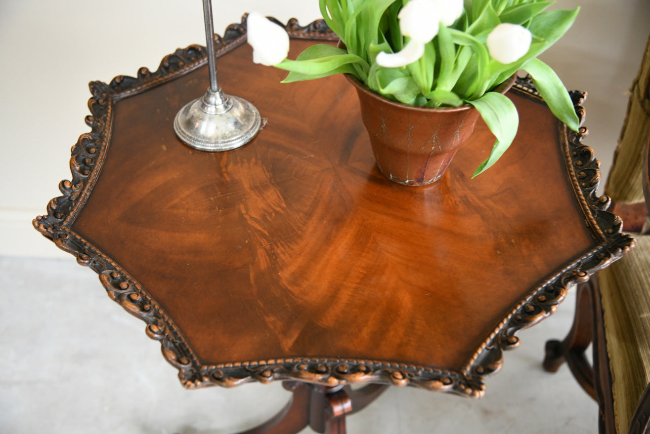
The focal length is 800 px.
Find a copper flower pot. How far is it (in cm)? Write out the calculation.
Location: (414, 135)
Opposite edges: (366, 129), (466, 139)
Apparent size = √((466 − 366)² + (139 − 129)²) = 100 px
Real size ≈ 10.6 cm
Depth = focal length × real size ÷ apparent size = 800 × 10.6 ÷ 100 = 84.8 cm
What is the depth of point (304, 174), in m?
0.934
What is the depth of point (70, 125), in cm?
135.8
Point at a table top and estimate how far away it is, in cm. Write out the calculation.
Location: (326, 230)
Opposite edges: (57, 198), (617, 258)
Apparent size = √((617 − 57)² + (258 − 198)²) = 563 px
Real size ≈ 60.5 cm
Depth = focal length × real size ÷ apparent size = 800 × 60.5 ÷ 563 = 86.0 cm
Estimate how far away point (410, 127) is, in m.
0.826
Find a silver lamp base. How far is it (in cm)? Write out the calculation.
Location: (217, 122)
Opposite edges: (173, 125), (260, 119)
Apparent size = √((260 − 173)² + (125 − 119)²) = 87 px
Real size ≈ 10.4 cm
Depth = focal length × real size ÷ apparent size = 800 × 10.4 ÷ 87 = 95.6 cm
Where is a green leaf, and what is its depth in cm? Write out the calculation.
Location: (319, 62)
Opposite edges: (276, 67), (364, 61)
Apparent size = √((364 − 276)² + (67 − 61)²) = 88 px
Real size ≈ 8.8 cm
Depth = focal length × real size ÷ apparent size = 800 × 8.8 ÷ 88 = 80.0 cm
